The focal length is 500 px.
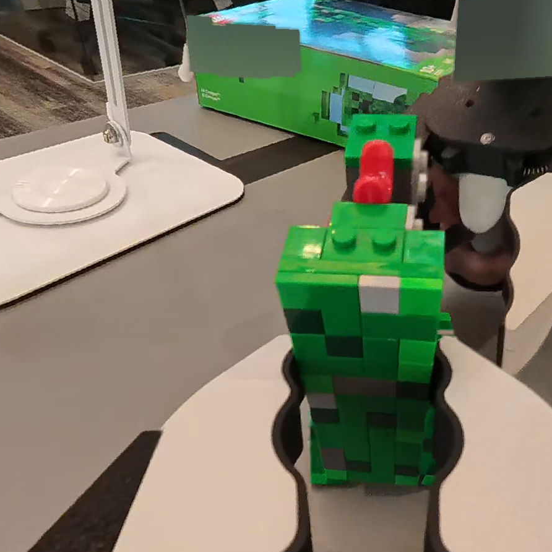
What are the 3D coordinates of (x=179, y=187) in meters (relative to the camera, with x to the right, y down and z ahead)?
(-0.069, -0.061, 0.433)

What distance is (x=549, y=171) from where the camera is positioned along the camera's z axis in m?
0.205

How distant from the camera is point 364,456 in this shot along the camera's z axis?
0.466 ft

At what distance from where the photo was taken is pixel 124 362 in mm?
281

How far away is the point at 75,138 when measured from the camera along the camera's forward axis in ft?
1.678

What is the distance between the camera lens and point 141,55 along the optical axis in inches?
118.00

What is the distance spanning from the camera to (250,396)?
102 mm

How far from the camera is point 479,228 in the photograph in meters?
0.244

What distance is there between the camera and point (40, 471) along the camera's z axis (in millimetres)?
228

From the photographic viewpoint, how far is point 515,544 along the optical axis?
0.060 meters
